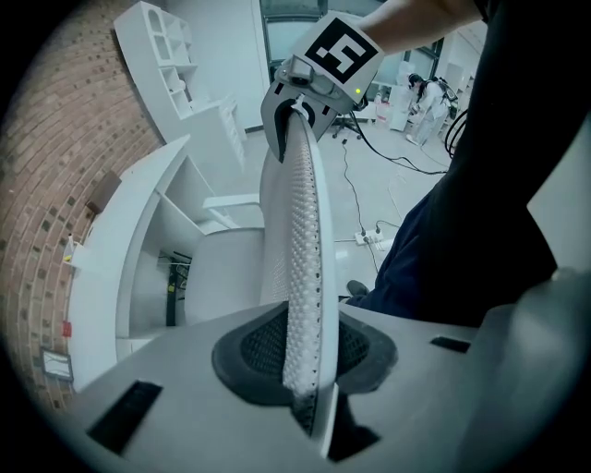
Can you tell how far the backrest near x=300, y=231 is from the camera? Tell me briefly.
Roughly 9.7 cm from the viewpoint.
What's the depth to point x=319, y=338? Tell me briefly.
Roughly 6.4 cm from the viewpoint.
Is point x=305, y=333 or is point x=313, y=180 the farther one from the camera? Tell me briefly.
It would be point x=313, y=180.
